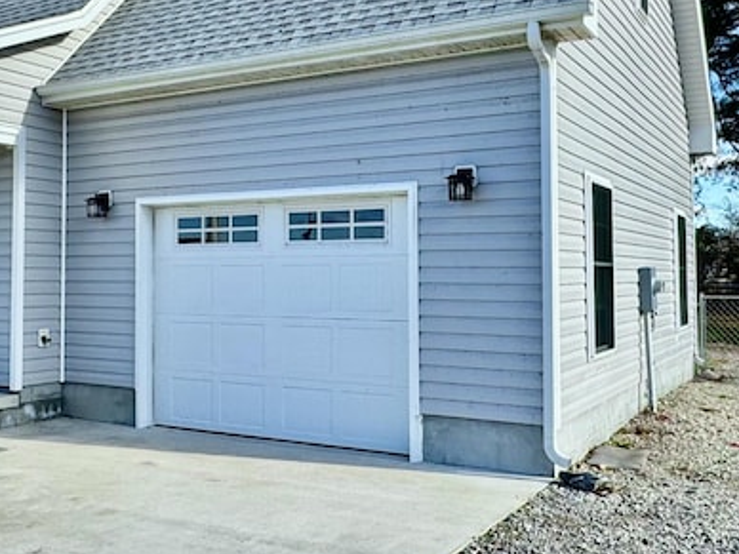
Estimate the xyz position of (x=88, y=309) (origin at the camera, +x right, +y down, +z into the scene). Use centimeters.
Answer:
(-263, 29, 775)

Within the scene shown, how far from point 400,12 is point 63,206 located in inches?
156

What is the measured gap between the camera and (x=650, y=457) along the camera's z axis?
20.0ft

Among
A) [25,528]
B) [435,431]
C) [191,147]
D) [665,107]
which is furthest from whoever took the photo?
[665,107]

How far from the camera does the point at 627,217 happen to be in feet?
24.8

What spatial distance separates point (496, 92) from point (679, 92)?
20.3 ft

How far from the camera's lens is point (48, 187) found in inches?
306

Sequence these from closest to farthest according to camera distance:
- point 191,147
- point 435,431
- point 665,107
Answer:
point 435,431
point 191,147
point 665,107

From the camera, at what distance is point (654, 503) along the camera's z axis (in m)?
4.91

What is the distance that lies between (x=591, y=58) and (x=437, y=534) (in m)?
4.02

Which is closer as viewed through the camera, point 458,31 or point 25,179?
point 458,31

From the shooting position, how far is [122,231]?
24.7 feet

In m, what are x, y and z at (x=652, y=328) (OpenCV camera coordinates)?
(3.09, 0.57, 8.33)

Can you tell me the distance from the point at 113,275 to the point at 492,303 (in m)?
3.83

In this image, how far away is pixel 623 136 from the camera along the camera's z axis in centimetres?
738

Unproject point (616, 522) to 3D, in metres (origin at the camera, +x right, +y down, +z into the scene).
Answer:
(1.46, 1.45, 4.56)

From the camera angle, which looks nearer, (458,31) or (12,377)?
(458,31)

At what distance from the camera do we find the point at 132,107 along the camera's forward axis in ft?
24.4

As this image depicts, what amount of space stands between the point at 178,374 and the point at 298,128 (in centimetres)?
255

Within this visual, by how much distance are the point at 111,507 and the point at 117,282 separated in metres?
2.97

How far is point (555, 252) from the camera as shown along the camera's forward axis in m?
5.30

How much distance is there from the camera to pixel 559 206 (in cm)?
540

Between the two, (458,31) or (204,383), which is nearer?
(458,31)
